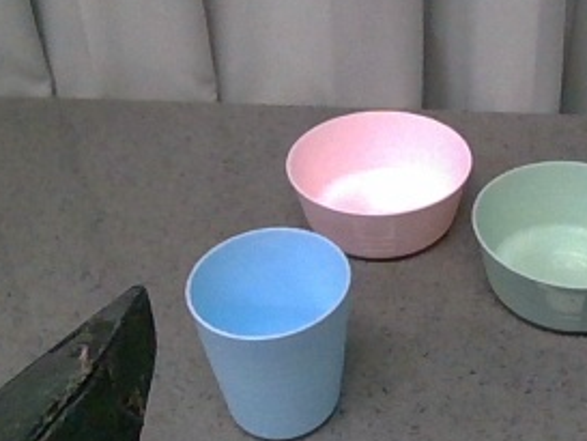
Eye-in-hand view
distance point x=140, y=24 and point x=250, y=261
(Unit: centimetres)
approx. 31.5 cm
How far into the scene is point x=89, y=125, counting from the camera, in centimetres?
approx. 71.4 cm
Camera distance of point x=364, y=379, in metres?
approx. 0.472 m
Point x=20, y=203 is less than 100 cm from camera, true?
yes
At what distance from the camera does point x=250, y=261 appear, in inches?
approx. 17.9 in
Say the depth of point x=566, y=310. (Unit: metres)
approx. 0.465 m
